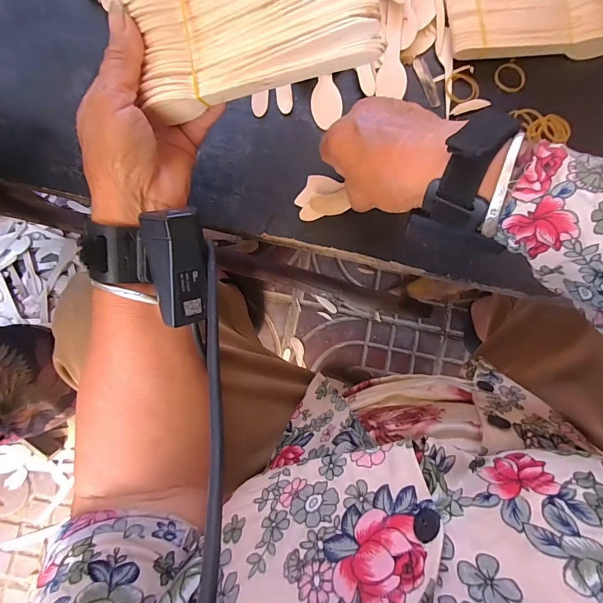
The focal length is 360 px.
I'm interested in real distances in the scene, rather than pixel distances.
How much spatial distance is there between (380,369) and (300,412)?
426 millimetres

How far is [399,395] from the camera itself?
327 mm

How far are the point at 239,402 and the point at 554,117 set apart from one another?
40.0 cm

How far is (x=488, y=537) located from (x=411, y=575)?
0.041m

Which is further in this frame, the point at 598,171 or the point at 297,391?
the point at 297,391

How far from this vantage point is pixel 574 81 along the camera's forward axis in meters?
0.351

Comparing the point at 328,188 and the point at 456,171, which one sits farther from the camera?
the point at 328,188

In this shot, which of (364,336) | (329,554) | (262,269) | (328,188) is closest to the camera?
(329,554)

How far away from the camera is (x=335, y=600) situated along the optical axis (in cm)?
15.8

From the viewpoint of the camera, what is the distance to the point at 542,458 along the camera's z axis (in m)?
0.201

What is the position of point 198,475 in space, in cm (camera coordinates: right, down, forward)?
(-7.4, 12.6, 26.0)

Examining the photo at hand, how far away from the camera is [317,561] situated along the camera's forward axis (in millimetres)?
177

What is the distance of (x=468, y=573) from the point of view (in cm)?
15.5

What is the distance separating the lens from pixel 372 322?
0.752 meters

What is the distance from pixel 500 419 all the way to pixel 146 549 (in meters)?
0.245

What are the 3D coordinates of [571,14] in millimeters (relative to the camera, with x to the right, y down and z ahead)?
(262, -278, 349)

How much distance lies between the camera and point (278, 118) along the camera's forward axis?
33.6cm

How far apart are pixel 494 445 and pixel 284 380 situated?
18.5 centimetres

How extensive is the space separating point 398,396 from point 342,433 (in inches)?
3.14

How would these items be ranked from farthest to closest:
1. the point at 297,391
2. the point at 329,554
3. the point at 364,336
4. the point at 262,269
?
the point at 364,336 → the point at 262,269 → the point at 297,391 → the point at 329,554

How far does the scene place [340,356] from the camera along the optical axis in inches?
28.87

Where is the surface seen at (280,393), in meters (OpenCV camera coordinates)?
(-0.020, 0.088, 0.342)

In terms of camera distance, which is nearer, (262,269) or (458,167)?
(458,167)
